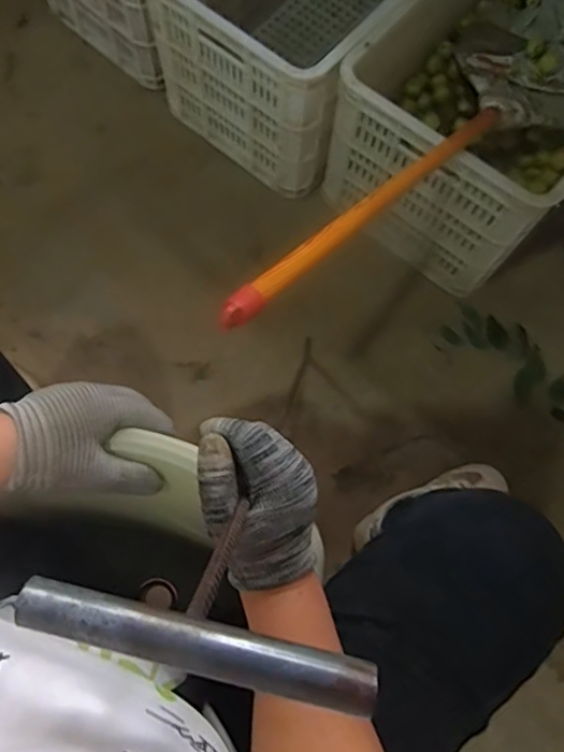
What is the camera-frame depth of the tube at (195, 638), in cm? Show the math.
Edge pixels: (14, 600), (376, 693)
True size across the line of sight ≈ 14.6 cm
Apparent size = √((376 - 14)² + (693 - 600)²) = 374 px
Focal length ≈ 610 px
Depth = focal length · true size / apparent size = 610 · 14.6 / 374 = 23.8 cm
